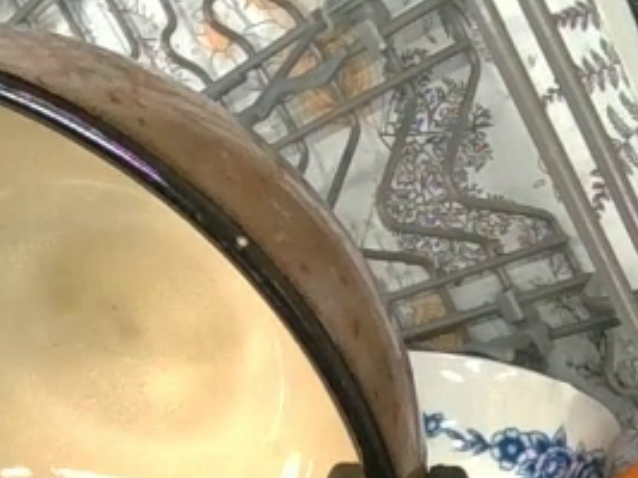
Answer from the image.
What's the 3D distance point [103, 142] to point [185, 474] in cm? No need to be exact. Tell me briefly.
It's about 10cm.
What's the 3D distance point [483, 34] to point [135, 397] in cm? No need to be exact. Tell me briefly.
It's about 18cm.
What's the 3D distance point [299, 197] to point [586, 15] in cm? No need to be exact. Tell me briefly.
It's about 20cm.
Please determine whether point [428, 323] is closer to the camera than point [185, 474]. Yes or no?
No
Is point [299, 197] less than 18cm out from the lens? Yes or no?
Yes
